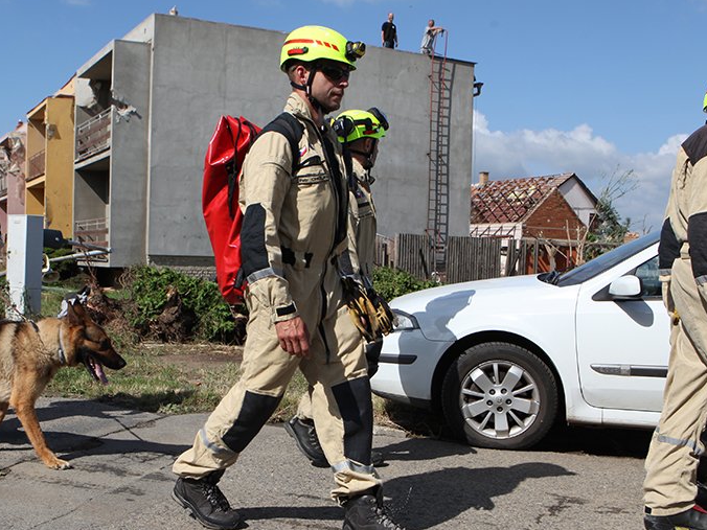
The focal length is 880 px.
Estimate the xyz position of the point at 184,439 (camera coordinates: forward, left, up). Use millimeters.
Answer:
(5797, 1131, -1172)

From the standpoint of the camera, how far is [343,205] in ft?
13.1

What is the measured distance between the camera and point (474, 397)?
604cm

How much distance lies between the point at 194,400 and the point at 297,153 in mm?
3739

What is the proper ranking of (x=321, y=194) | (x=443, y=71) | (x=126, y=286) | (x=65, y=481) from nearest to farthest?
1. (x=321, y=194)
2. (x=65, y=481)
3. (x=126, y=286)
4. (x=443, y=71)

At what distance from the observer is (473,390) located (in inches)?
238

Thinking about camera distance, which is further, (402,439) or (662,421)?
(402,439)

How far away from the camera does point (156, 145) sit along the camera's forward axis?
931 inches

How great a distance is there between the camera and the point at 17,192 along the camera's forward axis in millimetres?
42426

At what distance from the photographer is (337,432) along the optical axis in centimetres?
381

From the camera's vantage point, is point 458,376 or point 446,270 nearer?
point 458,376

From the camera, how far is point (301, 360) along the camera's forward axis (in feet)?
12.6

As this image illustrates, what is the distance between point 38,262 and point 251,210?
6.67m

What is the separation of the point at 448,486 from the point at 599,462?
52.5 inches

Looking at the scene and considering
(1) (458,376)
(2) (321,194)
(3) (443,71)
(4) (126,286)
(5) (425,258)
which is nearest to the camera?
(2) (321,194)

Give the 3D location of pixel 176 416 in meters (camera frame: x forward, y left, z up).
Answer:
(6.56, 1.34, -1.15)

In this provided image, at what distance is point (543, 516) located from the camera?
4.49 m

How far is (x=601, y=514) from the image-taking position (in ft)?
15.1

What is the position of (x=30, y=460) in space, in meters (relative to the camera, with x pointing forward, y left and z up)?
(5.01, 1.90, -1.16)

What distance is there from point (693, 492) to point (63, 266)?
20.5 m

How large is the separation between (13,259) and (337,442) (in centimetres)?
696

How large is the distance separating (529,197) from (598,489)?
38359 millimetres

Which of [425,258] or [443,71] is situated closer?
[425,258]
